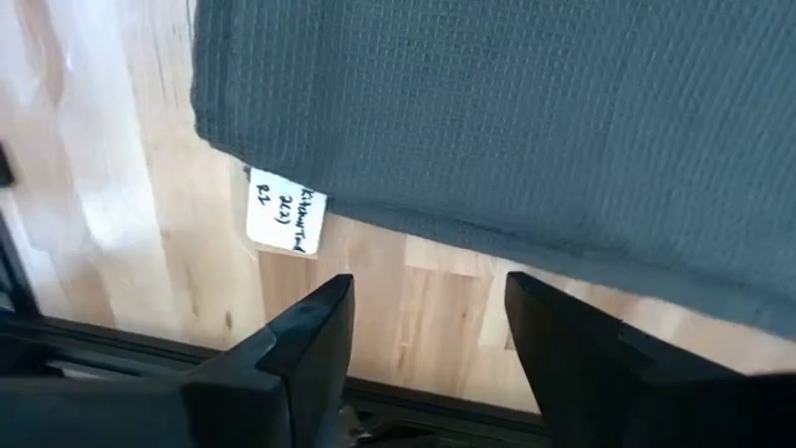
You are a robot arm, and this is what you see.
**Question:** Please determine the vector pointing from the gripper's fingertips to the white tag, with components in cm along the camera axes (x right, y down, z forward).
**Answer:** -6.3, -2.6, 8.1

